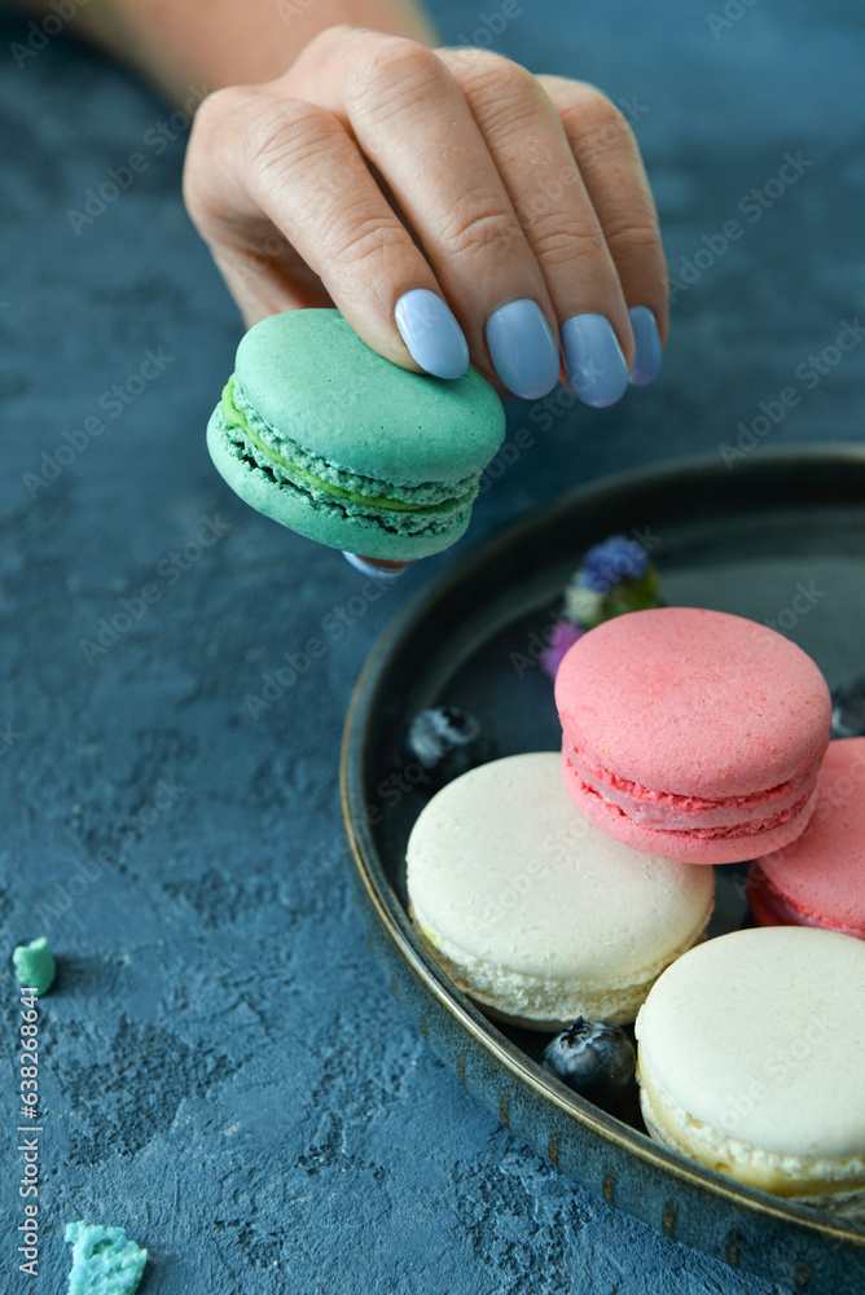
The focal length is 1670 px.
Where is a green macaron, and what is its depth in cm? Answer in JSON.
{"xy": [352, 439], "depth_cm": 24.9}
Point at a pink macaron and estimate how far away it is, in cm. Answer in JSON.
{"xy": [693, 734], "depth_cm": 26.1}
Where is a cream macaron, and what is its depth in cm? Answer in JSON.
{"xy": [545, 899], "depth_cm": 26.8}
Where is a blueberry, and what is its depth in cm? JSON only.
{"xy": [592, 1059], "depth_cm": 25.3}
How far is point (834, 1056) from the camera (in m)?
0.24
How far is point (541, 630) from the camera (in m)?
0.34
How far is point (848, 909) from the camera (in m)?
0.26
